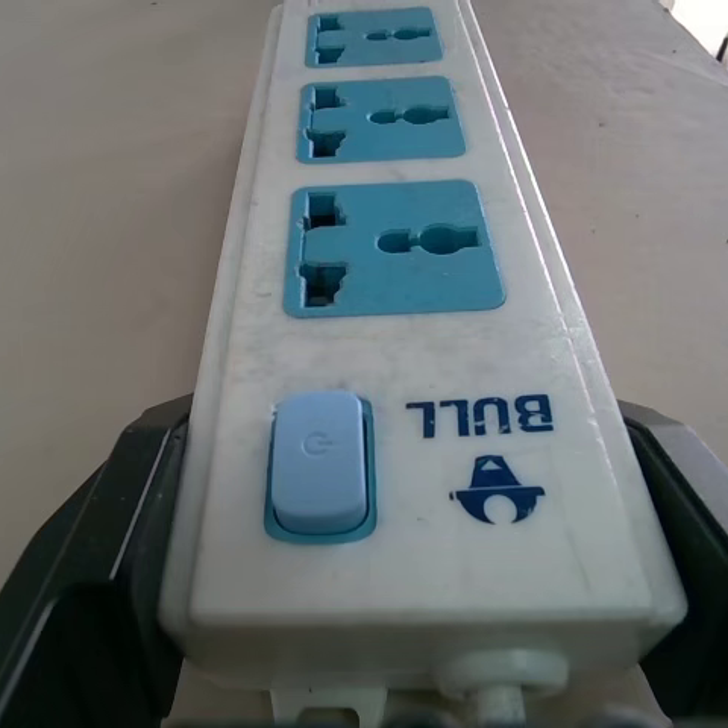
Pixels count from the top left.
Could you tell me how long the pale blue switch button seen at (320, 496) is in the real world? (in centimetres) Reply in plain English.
It's 1.7 cm long.
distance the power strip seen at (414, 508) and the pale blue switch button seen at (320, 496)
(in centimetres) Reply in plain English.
I'd say 1.1 cm.
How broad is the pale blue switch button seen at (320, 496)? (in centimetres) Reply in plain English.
Close to 1.1 cm.
